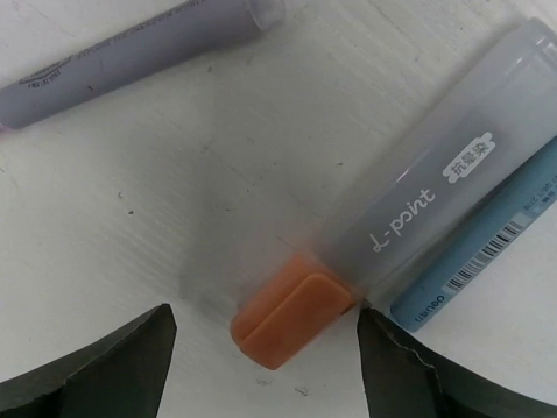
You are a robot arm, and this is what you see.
Vertical direction in the photo, the blue pen @ <541, 198> to the purple pen @ <98, 70>: up.
If the purple pen @ <98, 70> were picked up and set down at the blue pen @ <541, 198>, it would have traveled across the image to the right.
Left/right direction to push the translucent marker @ <436, 181> to the purple pen @ <98, 70>: left.
Toward the translucent marker @ <436, 181>, the purple pen @ <98, 70> must move in the image in this vertical direction: down.
